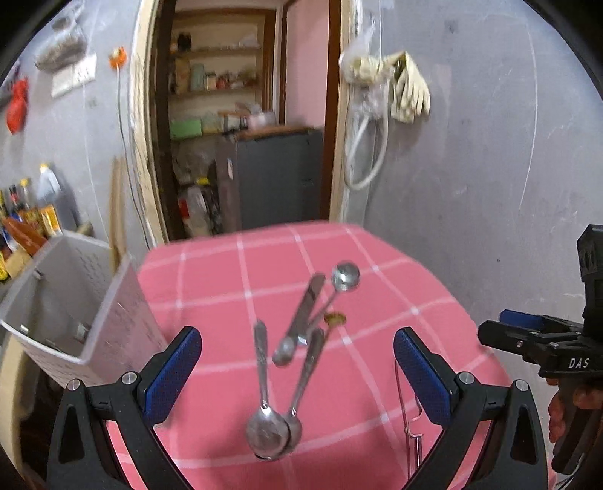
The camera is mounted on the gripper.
Operator: I need to know: is the round-bowled spoon near <345, 277> over 10cm from the camera? Write 1 for yes and 0 for no.
Robot: 1
Operator: I need to know: is the knife near <302, 320> over 50cm from the camera? Write 1 for yes and 0 for no.
Robot: 0
Operator: I need to know: is the open doorway near <241, 113> over 83cm from the camera? Write 1 for yes and 0 for no.
Robot: 1
Operator: I need to know: is the small gold spoon near <334, 319> over 70cm from the camera? Write 1 for yes and 0 for no.
Robot: 0
Operator: I need to know: is the pink checked tablecloth near <396, 302> over 10cm from the camera? Write 1 for yes and 0 for no.
Robot: 1
Operator: I need to know: is the point at <211, 149> over 75cm from the camera? Write 1 for yes and 0 for no.
Robot: 1
